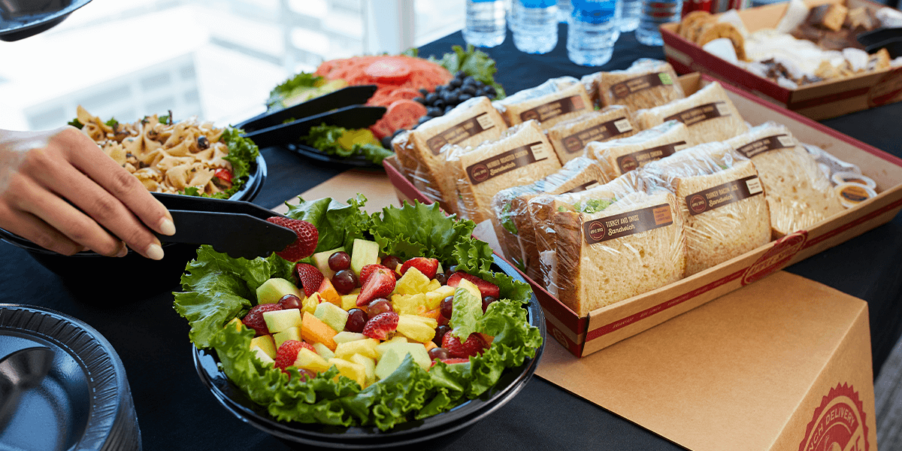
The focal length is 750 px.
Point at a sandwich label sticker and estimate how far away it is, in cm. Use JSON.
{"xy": [627, 224], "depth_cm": 62.4}
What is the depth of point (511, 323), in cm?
50.2
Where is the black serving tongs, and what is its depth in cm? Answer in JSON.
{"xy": [313, 116], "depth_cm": 93.4}
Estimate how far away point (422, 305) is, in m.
0.543
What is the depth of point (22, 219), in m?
0.487
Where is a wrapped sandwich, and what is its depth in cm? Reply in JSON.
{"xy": [612, 243], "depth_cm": 62.3}
